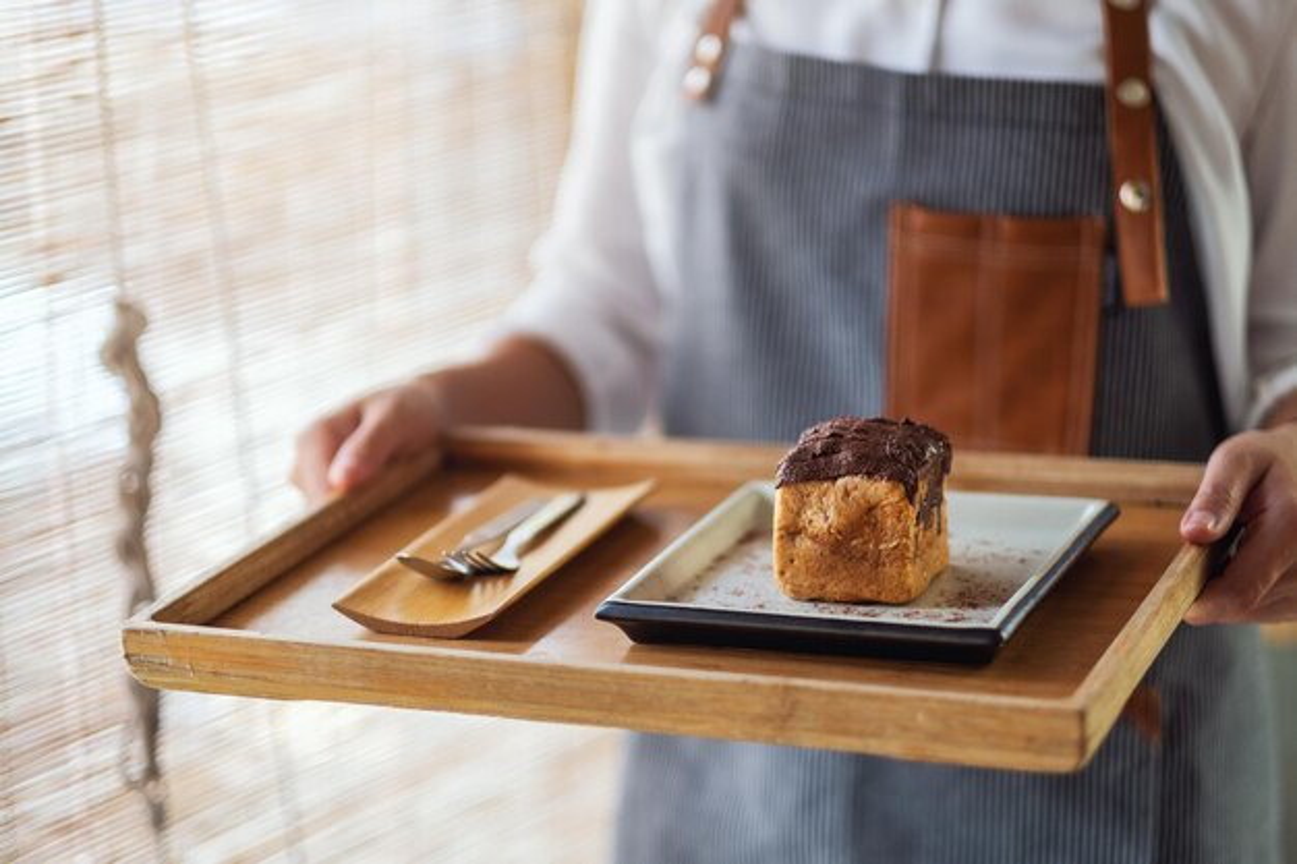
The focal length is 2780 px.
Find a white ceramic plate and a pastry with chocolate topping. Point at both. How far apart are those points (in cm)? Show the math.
White ceramic plate: pixel (916, 628), depth ≈ 110.6 cm
Pastry with chocolate topping: pixel (862, 512), depth ≈ 116.7 cm
Offset across the image ≈ 4.7 cm
Depth offset = 116.7 − 110.6 = 6.1 cm
Total distance = √(offset across the image² + depth offset²) = √(4.7² + 6.1²) = 7.7 cm
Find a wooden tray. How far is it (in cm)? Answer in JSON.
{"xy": [686, 686], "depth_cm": 108.9}
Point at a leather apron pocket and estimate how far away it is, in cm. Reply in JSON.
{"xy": [995, 326], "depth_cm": 142.6}
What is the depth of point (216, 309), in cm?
148.7
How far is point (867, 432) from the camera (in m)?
1.191
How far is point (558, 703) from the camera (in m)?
1.107
